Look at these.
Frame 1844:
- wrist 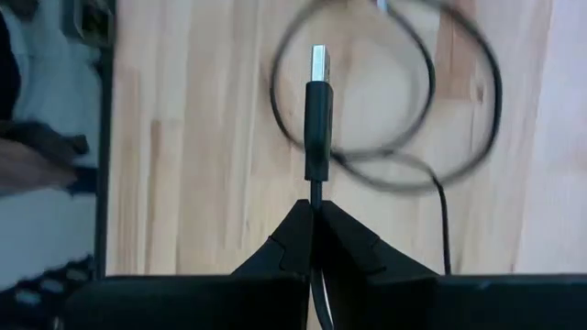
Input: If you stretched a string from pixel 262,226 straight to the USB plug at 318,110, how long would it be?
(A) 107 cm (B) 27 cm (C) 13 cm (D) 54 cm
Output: B
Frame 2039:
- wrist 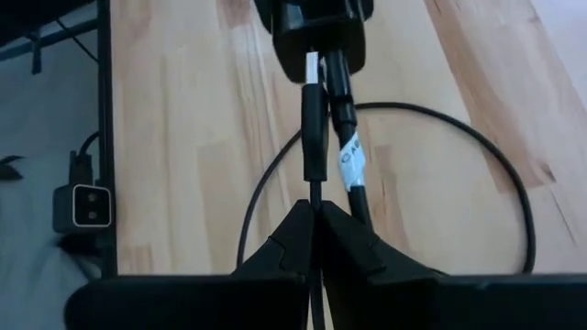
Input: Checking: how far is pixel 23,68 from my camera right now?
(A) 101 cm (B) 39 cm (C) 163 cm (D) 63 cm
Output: C
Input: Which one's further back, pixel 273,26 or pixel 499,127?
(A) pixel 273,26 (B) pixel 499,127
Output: B
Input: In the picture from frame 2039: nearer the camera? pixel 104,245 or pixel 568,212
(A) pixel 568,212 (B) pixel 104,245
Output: A
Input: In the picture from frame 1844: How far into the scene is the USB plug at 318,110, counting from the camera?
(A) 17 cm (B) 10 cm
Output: B
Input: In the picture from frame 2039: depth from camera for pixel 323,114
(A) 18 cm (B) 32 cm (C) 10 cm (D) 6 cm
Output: C
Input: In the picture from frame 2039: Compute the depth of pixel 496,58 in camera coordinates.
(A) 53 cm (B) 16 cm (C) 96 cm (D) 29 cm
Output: D
